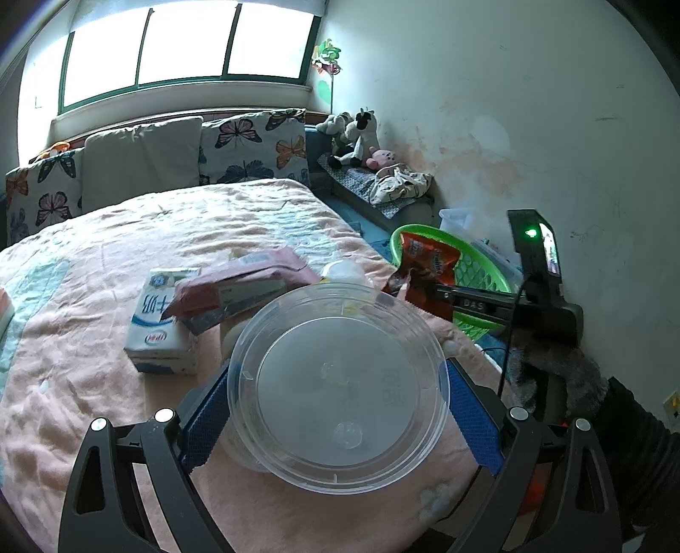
[request] At which pixel can you see the pink wrapper, and how far away, in cm?
[reply] (245, 281), 19.0 centimeters
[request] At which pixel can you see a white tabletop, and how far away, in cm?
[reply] No white tabletop visible.
